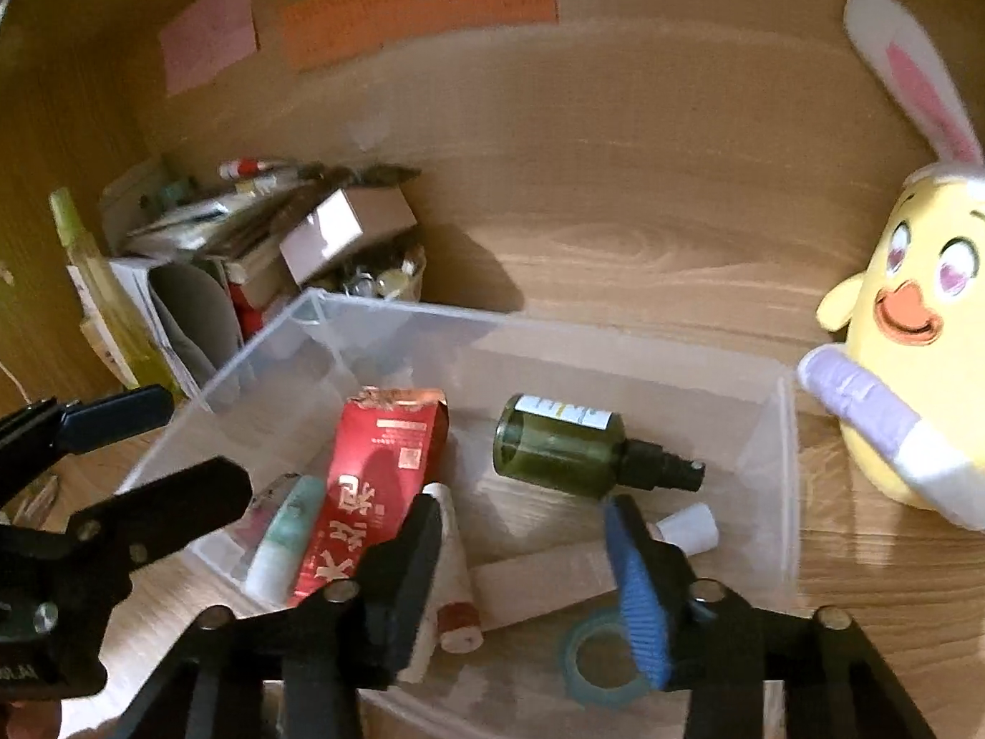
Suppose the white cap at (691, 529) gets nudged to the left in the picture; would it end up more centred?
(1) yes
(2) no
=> (1) yes
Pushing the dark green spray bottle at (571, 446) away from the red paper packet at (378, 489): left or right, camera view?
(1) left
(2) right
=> (2) right
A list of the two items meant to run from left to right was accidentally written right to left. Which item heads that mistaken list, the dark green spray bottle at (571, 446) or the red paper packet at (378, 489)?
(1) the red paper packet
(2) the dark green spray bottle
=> (2) the dark green spray bottle
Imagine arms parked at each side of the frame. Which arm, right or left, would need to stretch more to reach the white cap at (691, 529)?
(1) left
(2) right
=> (1) left
